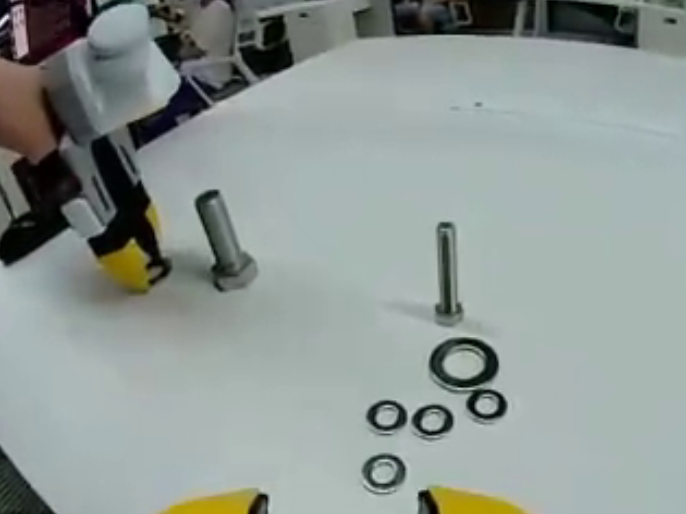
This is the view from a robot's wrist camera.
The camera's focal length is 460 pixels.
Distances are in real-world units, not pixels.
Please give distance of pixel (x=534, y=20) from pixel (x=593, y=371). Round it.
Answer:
Just about 136 inches.
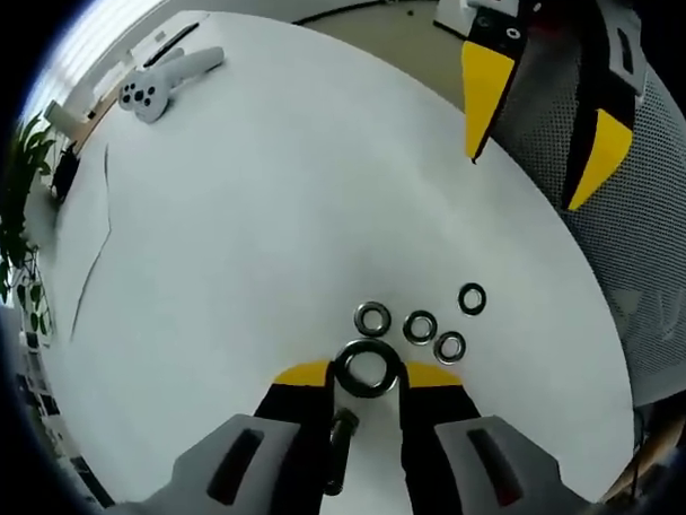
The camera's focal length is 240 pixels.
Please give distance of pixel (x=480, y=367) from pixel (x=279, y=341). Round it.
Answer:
Just about 5 inches.
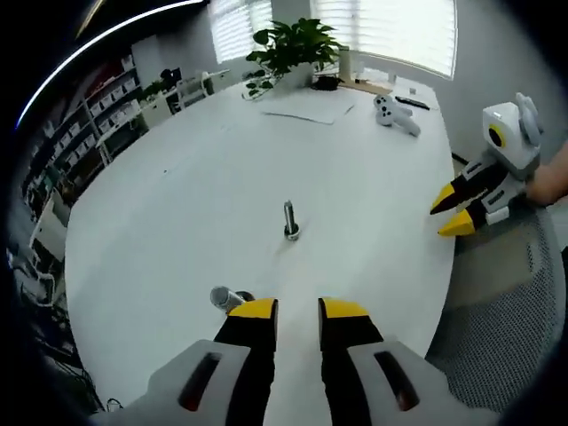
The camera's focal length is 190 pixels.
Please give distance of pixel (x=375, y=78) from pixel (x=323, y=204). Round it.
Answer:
Just about 48 inches.
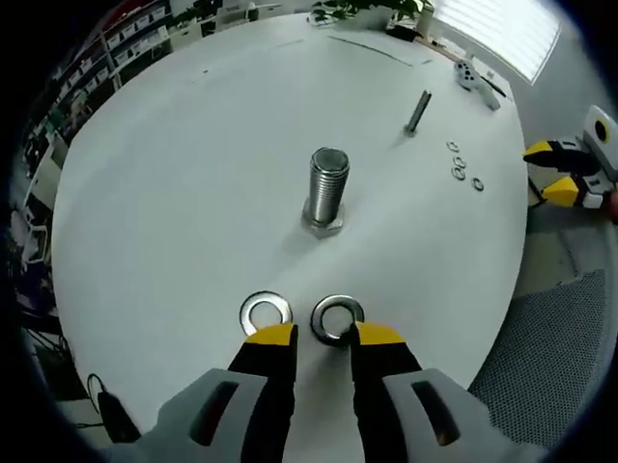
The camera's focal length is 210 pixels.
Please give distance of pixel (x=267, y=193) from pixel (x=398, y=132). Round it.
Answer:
Just about 6 inches.
